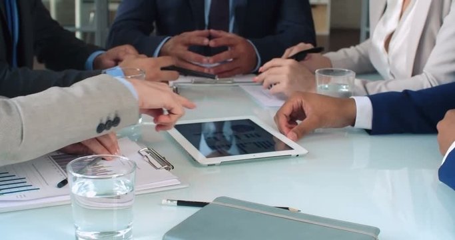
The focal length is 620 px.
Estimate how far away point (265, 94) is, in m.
1.661
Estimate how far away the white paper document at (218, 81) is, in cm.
183.9
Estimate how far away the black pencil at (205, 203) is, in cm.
93.7
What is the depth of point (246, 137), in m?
1.256
